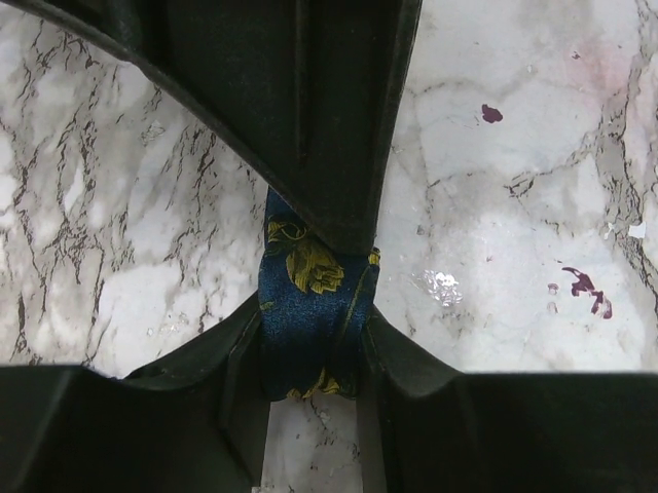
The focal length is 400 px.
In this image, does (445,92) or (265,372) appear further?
(445,92)

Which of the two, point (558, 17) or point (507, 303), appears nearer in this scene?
point (507, 303)

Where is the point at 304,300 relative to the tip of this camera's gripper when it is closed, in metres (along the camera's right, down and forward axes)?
(-0.001, -0.005, -0.036)

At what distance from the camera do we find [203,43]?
0.09 metres

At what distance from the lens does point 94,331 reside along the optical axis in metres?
0.15

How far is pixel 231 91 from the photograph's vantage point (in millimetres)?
101

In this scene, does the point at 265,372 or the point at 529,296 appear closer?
the point at 265,372

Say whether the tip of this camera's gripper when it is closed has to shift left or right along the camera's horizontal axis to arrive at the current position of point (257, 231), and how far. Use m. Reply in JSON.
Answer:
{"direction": "left", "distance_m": 0.023}

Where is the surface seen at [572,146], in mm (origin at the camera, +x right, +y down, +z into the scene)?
(102, -45, 169)

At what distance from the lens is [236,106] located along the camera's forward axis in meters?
0.10

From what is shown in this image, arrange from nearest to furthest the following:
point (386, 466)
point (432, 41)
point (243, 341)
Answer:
point (386, 466) < point (243, 341) < point (432, 41)

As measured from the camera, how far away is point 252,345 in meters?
0.10

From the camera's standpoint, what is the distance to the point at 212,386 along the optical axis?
70 millimetres

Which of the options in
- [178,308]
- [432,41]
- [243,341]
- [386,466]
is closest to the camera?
[386,466]

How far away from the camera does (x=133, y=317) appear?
5.93 inches

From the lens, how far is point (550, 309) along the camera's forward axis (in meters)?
0.16

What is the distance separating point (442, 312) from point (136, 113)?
0.15 meters

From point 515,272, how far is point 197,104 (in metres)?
0.13

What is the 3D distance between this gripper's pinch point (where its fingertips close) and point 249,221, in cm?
4.1

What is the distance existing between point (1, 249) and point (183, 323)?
7.7cm

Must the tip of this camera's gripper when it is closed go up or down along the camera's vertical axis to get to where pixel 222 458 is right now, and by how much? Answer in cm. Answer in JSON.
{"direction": "down", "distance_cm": 2.2}

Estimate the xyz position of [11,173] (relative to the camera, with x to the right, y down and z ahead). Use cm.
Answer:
(-12.8, -3.1, 15.9)

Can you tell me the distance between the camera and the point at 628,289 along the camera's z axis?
0.522 ft

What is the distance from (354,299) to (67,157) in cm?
13.3

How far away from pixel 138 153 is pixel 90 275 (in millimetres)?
52

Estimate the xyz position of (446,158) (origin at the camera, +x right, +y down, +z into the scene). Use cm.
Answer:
(4.8, -3.8, 16.6)

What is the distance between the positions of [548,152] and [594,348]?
0.08m
